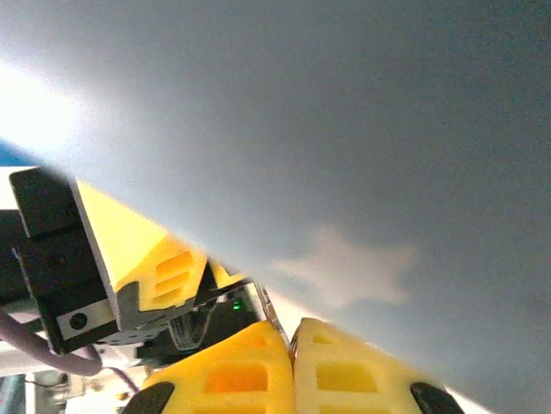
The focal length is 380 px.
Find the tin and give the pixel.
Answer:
(367, 116)

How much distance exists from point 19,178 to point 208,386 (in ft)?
0.365

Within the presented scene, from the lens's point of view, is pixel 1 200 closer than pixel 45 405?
Yes

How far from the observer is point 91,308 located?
0.145 m

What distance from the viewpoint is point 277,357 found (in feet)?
0.237

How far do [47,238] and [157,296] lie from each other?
0.197ft

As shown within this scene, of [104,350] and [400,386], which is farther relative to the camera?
[104,350]

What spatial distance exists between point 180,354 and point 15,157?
45.0 centimetres

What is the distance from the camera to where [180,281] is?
0.104 m

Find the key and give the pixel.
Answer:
(270,309)

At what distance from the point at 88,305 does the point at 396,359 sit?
0.393 ft

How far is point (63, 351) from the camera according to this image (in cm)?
14.0

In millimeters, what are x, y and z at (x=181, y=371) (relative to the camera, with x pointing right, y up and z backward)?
(-17, -29, -68)

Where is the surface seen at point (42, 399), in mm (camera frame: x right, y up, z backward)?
(-528, -437, -877)

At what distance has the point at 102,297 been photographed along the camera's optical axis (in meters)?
0.148

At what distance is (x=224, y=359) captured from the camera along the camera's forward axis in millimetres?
72

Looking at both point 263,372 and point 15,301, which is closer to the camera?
point 263,372

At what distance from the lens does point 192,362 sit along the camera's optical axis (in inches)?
2.79

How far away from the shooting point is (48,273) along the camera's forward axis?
0.445ft
